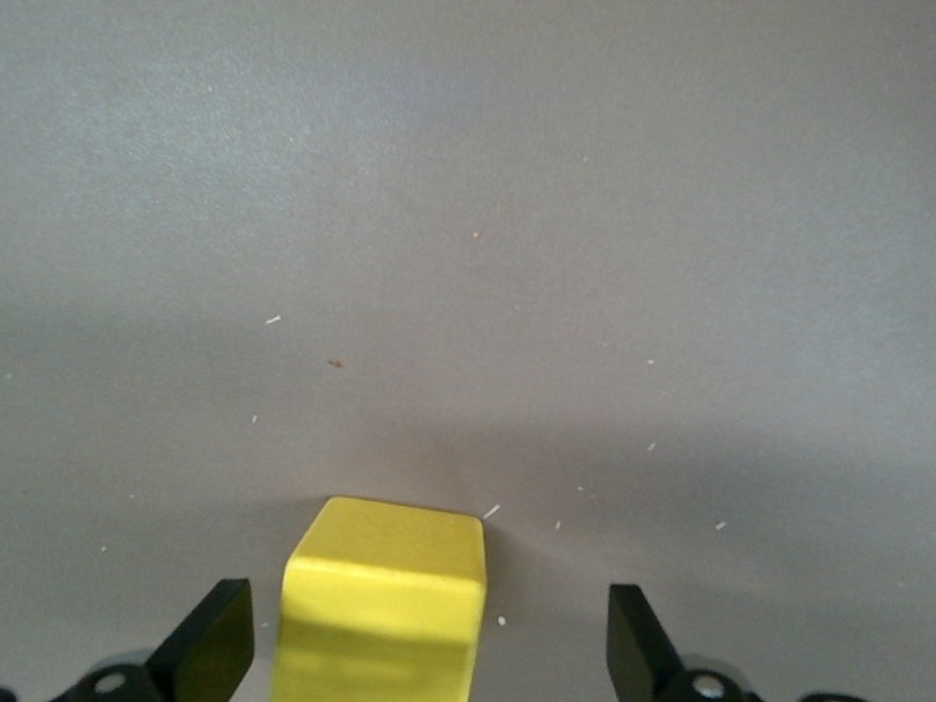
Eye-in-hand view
Prompt: Gripper-to-block near 381,635 alignment offset, please. Report lengths in inches. Leave out the unit. Positive means left and down.
Response: [0.5, 0.1]

